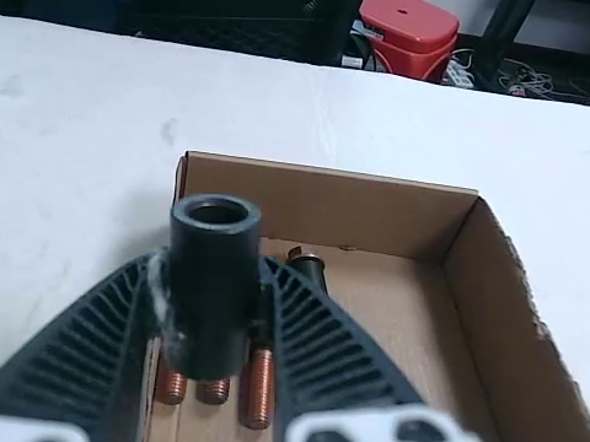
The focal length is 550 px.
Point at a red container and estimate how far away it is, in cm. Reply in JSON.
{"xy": [411, 32], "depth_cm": 138.3}
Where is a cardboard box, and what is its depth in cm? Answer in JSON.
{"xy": [424, 268], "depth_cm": 31.4}
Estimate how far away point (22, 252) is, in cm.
27.9
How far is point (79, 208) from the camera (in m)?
0.307
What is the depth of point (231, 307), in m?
0.121
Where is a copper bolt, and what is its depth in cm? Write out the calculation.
Pixel: (212, 392)
Edge pixels: (197, 391), (229, 391)
Span in the image = 229 - 197 = 32 px
True span ≈ 1.4 cm
Depth = focal length * true span / span in the image = 550 * 1.4 / 32 = 24.1 cm
